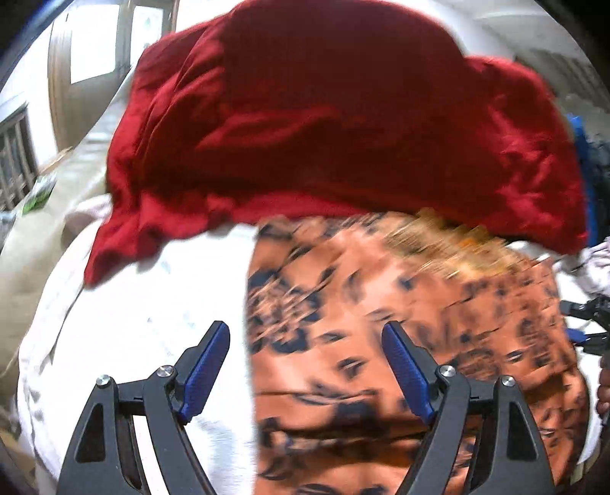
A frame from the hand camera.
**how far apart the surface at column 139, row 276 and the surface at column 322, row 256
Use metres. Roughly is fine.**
0.21

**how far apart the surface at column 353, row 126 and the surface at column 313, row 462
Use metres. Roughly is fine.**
0.37

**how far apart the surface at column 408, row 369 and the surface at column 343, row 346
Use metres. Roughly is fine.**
0.08

